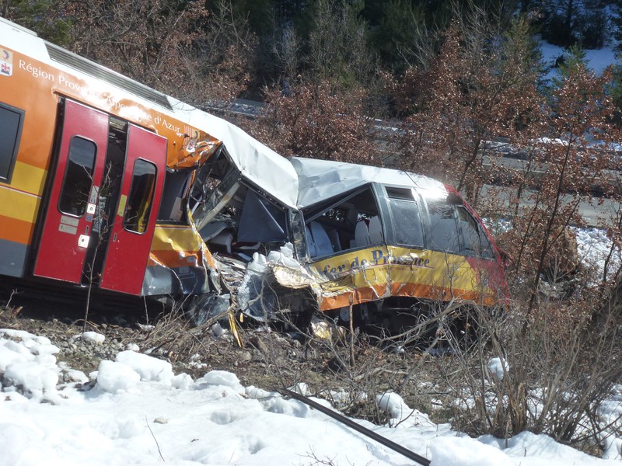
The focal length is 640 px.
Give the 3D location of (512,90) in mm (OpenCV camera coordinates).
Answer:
(4484, -3171, 14219)

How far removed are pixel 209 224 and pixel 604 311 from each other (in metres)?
4.96

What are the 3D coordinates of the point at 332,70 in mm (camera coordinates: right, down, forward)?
(725, -5525, 21703)

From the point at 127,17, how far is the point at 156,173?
10.0m

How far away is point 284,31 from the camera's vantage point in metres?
29.3

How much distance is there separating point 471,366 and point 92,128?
14.3 feet

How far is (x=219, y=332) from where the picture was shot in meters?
7.38

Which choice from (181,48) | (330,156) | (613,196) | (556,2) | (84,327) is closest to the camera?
(84,327)

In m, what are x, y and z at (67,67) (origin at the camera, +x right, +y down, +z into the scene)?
(-2.48, -1.68, 6.50)

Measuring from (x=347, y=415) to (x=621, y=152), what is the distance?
9.46m

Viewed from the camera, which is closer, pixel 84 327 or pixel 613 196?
pixel 84 327

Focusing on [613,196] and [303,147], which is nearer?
[613,196]

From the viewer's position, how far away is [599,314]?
23.5 ft

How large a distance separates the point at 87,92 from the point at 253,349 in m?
3.28

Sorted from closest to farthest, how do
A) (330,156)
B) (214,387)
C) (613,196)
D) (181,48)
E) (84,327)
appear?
1. (214,387)
2. (84,327)
3. (613,196)
4. (330,156)
5. (181,48)

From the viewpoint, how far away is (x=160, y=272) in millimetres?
7191

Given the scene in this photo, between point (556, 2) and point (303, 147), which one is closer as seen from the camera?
point (303, 147)

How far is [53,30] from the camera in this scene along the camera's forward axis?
44.5ft

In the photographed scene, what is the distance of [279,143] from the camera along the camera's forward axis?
14.6 metres

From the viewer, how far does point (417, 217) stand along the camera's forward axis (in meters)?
8.57

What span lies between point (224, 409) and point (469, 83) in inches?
478

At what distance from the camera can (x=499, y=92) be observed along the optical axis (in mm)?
14062

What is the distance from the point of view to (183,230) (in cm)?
736
